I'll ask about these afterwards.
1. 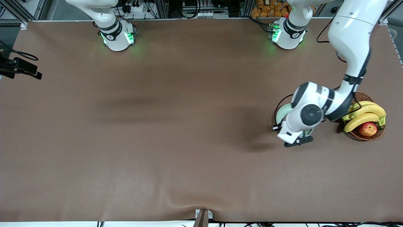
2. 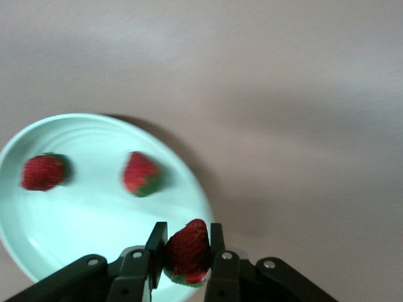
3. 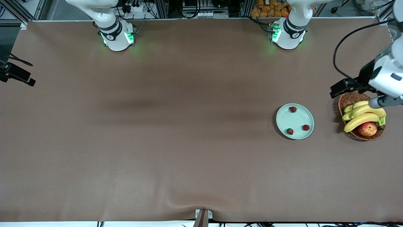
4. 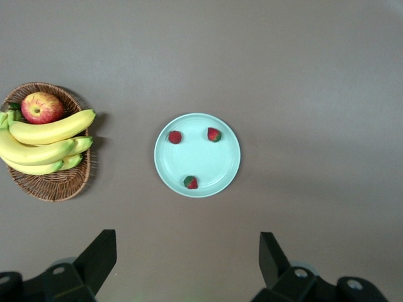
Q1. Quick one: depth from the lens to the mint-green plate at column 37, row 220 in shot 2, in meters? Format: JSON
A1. {"estimate_m": 0.236}

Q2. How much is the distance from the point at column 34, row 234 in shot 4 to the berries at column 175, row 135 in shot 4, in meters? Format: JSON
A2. {"estimate_m": 0.473}

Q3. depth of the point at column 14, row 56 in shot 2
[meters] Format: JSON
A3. {"estimate_m": 0.200}

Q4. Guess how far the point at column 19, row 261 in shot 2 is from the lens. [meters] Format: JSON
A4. {"estimate_m": 0.231}

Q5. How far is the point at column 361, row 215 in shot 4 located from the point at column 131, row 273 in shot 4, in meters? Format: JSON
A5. {"estimate_m": 0.618}

